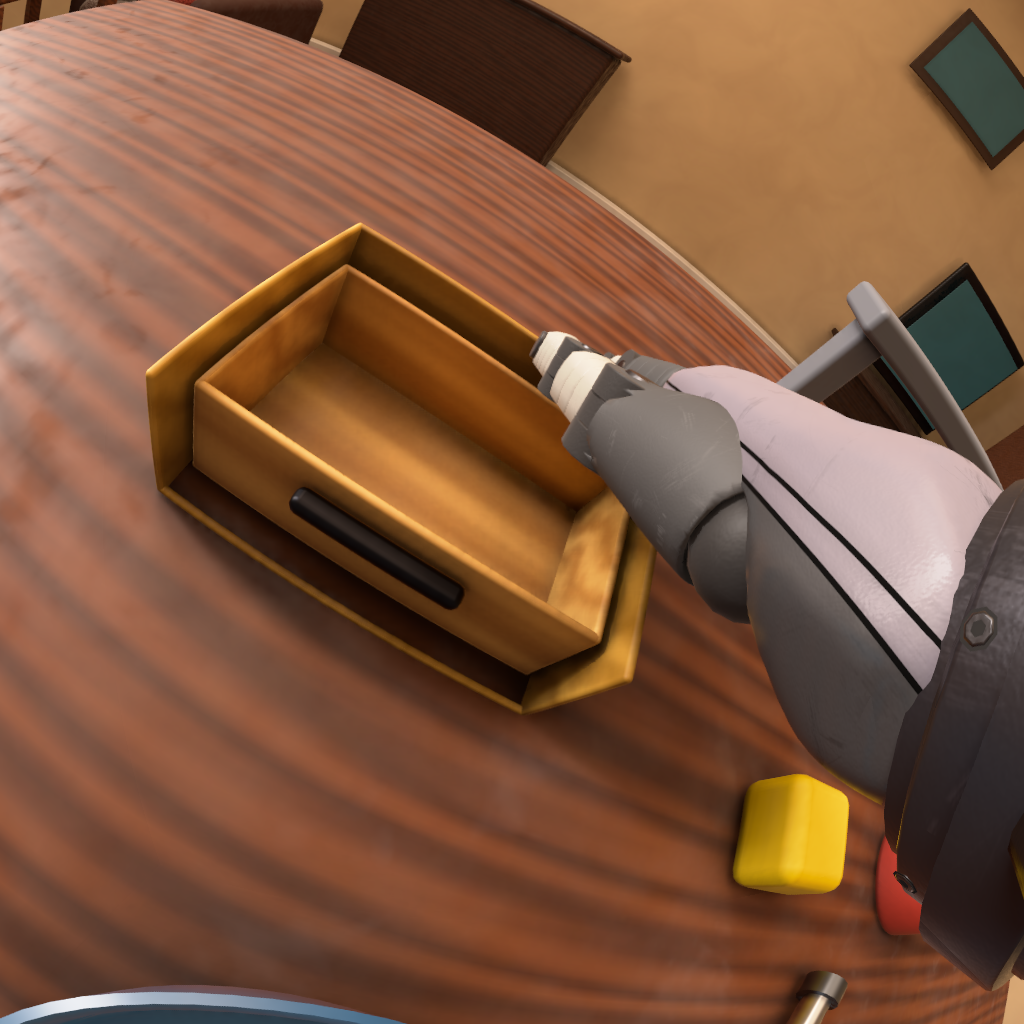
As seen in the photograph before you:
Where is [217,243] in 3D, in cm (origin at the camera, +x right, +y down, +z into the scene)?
(-13.6, -12.4, 19.2)

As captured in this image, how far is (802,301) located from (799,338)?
0.861 feet

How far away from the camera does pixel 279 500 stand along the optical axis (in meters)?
0.136

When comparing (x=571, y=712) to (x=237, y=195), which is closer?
(x=571, y=712)

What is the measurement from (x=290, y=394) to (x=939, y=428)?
340 mm

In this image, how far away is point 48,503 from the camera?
0.114 metres

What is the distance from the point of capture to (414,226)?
270 millimetres

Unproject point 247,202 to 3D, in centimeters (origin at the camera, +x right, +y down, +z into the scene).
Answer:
(-13.8, -16.1, 21.3)

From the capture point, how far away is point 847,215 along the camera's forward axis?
219.7 cm

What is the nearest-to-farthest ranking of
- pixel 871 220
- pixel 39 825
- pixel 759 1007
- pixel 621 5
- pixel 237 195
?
1. pixel 39 825
2. pixel 759 1007
3. pixel 237 195
4. pixel 621 5
5. pixel 871 220

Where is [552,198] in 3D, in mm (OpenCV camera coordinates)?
(35, -273, 397)

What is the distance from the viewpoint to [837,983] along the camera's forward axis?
0.451 feet

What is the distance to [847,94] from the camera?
170.1cm

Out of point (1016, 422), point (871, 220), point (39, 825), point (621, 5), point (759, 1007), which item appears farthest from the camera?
point (1016, 422)

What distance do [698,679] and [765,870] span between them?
0.091 metres

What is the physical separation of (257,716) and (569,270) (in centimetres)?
32.7

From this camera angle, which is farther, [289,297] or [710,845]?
[710,845]

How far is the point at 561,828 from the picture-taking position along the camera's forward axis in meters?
0.150

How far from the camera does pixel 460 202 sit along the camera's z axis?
0.313 metres

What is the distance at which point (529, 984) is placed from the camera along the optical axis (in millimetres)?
116

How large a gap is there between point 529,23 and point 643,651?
2805 mm

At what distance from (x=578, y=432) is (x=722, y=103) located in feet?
10.159
